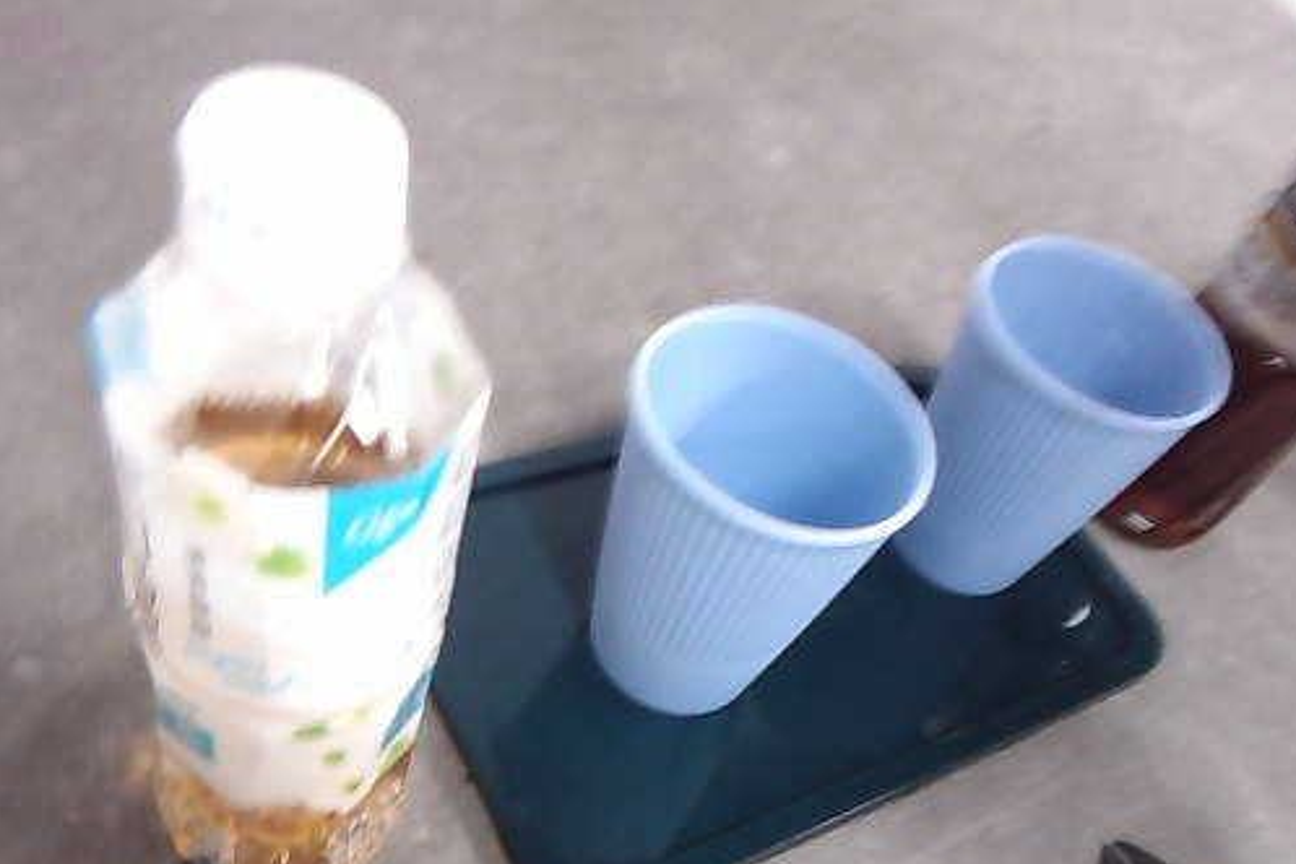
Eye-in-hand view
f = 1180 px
Input: Name the smaller of the two real objects: the cap at (x=290, y=149) or the blue cup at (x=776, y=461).
Output: The cap
Input: Which way, left or right, should the cap at (x=290, y=149) be dragged across the image to reach the blue cup?
Output: Right
Input: Reply with right or left: which side of the blue cup is the bottle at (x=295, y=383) on in the image?
Output: Left
Input: To get the blue cup to the cap at (x=290, y=149), which way does it have to go in the frame: down or up?
Output: Up
